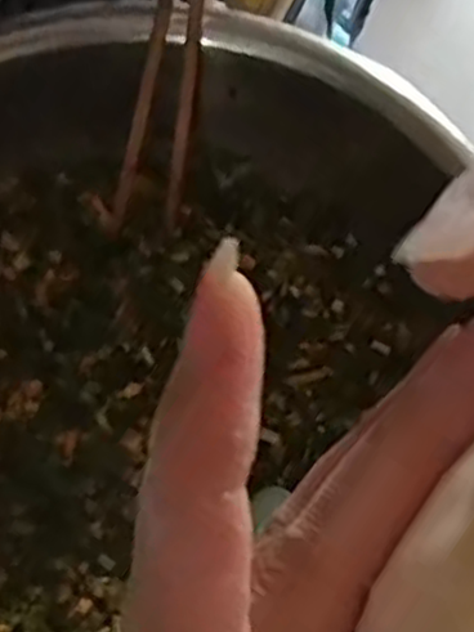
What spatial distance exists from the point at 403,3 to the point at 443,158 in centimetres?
146.2

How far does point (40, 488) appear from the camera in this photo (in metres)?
0.41

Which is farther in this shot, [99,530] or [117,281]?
[117,281]

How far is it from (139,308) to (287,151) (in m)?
0.11

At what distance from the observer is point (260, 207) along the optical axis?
0.51 meters

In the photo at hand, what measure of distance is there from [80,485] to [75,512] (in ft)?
0.04

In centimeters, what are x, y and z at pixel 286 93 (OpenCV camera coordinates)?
(2.5, -11.0, 46.5)

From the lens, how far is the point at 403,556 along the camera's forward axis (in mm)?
123

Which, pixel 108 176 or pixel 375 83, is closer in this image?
pixel 375 83

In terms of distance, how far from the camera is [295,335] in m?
0.47

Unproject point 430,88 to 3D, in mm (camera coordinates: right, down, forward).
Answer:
(396, -456, 1887)

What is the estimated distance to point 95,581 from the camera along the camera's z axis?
39.4 cm

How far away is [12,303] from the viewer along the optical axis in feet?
1.51

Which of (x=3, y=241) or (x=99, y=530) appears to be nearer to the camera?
(x=99, y=530)

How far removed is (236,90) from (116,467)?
202 mm

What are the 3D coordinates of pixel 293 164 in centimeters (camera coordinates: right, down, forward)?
(3.0, -7.9, 48.7)

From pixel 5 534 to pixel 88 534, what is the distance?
0.04m

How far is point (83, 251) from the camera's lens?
479 mm

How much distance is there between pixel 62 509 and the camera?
0.41m

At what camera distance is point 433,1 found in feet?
5.78

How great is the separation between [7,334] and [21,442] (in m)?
0.06
